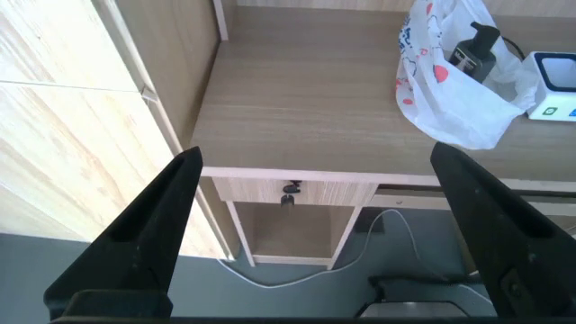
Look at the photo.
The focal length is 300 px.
Q: The point at (193,284) vs the bag @ (459,99), which is nearer the lens?
A) the bag @ (459,99)
B) the point at (193,284)
A: A)
Q: The point at (472,49) vs the point at (118,206), which is nearer the lens?
A) the point at (118,206)
B) the point at (472,49)
A: B)
Q: The point at (544,185) vs the point at (311,44), which is nearer the lens?
A) the point at (544,185)
B) the point at (311,44)
A: A)
Q: The point at (17,287) vs the point at (35,183), which is nearer the lens?
A) the point at (17,287)
B) the point at (35,183)
A: B)
Q: If you measured straight from the point at (118,206) to the bag @ (459,99) with a ruler, what would you get?
A) 131 centimeters
B) 74 centimeters
A: B)
Q: Checking: how far is the point at (17,287) from the point at (193,284)?
A) 31 centimeters
B) 127 centimeters
C) 63 centimeters
D) 258 centimeters
A: C)
